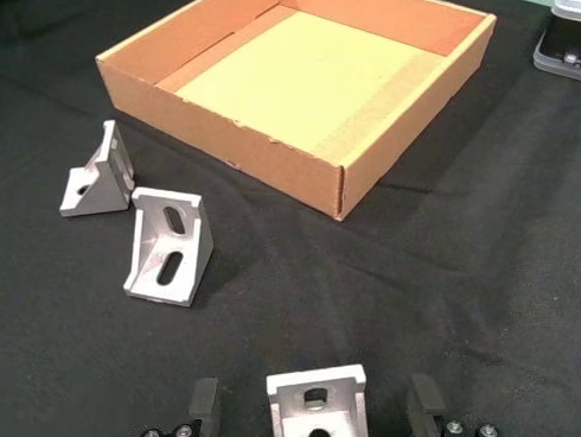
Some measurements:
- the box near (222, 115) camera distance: 10.7 inches.
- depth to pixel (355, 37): 15.9 inches.
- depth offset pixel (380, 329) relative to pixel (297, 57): -6.3 inches.
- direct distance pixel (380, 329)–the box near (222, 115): 5.8 inches.
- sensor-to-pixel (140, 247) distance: 9.3 inches.
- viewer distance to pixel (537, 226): 10.4 inches.
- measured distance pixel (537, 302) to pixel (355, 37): 10.6 inches.
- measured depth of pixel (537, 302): 9.2 inches.
